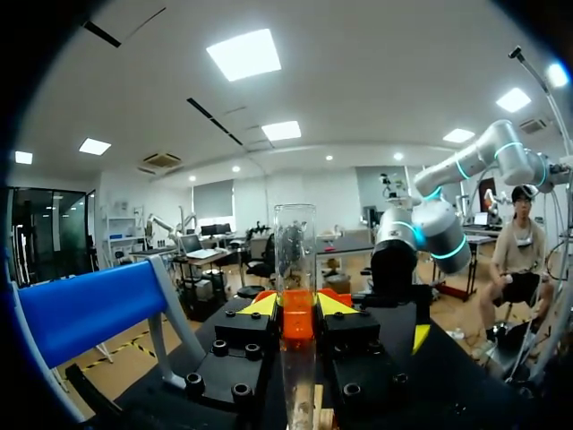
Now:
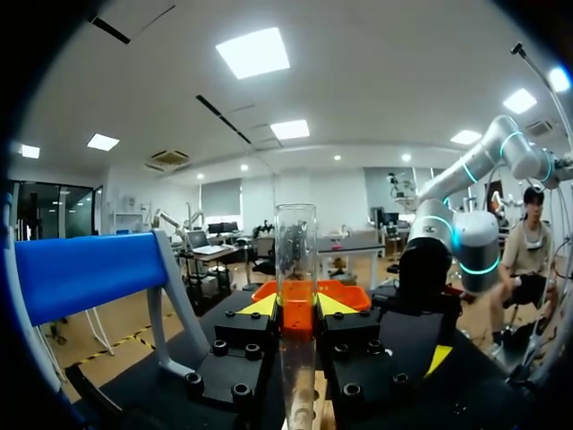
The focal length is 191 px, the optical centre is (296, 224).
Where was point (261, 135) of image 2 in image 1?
[253, 137]
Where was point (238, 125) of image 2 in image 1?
[229, 127]
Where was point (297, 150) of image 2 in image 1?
[289, 151]
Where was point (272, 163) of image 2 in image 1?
[264, 164]
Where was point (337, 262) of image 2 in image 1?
[330, 262]
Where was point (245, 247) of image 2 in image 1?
[239, 250]
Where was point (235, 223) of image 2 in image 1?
[227, 225]
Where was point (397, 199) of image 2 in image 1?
[390, 199]
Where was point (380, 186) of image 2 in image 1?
[373, 185]
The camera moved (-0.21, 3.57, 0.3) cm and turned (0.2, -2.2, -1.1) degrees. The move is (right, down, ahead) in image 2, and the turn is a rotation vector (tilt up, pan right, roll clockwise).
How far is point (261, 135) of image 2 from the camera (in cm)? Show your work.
In image 1: (253, 137)
Lens distortion: too large to triangulate
Depth ~ 314.7 cm
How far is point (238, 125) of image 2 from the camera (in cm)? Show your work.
In image 1: (229, 127)
Lens distortion: too large to triangulate
Depth ~ 267.7 cm
